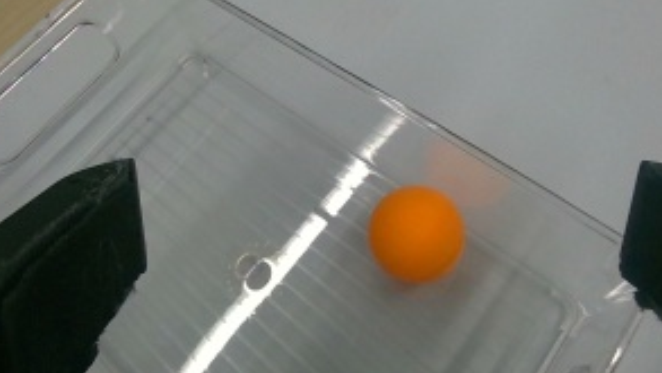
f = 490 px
Prompt: How wide does the hand have to open to take the ball?
Options: 6 cm | 4 cm
Response: 4 cm

Prompt: Compare the ball with the tray: which one is closer to the camera?
Options: the tray | the ball
Response: the ball

